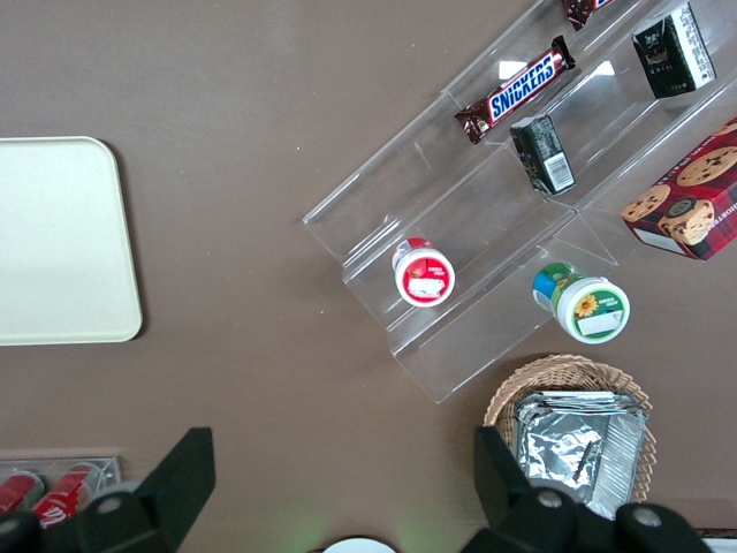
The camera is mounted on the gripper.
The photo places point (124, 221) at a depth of 55.2 cm.
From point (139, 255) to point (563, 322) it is 48.9 cm.
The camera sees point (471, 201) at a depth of 56.1 cm.
